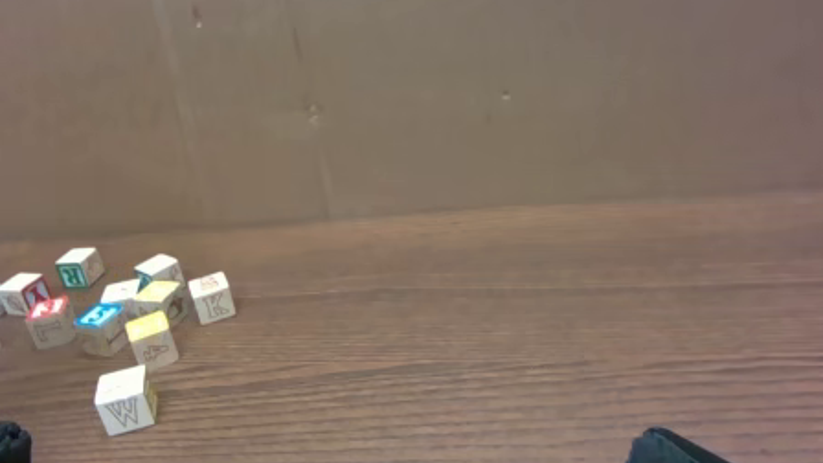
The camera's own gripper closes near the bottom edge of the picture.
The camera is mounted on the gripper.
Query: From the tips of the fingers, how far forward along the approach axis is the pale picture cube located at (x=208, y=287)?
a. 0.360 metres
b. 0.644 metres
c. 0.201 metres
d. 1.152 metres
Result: a.
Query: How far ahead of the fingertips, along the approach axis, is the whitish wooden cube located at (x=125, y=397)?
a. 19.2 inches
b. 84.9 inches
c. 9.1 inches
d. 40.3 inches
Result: c.
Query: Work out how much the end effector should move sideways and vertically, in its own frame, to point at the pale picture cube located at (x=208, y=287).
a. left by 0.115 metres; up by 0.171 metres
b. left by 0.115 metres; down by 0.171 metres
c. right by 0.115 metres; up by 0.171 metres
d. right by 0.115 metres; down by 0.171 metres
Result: b.
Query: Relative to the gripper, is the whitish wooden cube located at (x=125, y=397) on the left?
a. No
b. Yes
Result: b.
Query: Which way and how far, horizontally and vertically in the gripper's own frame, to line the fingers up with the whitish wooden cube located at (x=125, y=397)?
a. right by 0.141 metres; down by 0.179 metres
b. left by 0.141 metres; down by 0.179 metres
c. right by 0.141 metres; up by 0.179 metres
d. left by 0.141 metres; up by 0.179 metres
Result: b.
